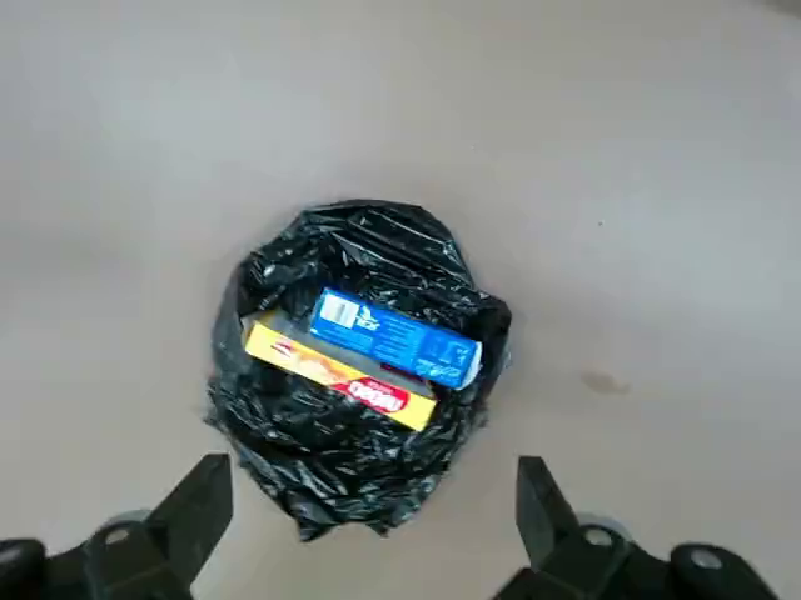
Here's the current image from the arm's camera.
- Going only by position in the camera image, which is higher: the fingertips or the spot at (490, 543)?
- In the camera image, the fingertips appear higher than the spot at (490, 543).
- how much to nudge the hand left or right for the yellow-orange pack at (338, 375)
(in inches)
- Maybe 2.4 inches to the left.
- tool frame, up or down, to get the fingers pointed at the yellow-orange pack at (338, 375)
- Shift down.
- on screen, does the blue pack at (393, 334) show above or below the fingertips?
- In the picture, the blue pack at (393, 334) is above the fingertips.
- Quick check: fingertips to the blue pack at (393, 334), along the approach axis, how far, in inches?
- Approx. 14.1 inches.
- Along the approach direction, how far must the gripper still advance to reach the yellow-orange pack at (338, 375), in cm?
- About 32.4 centimetres, forward only.
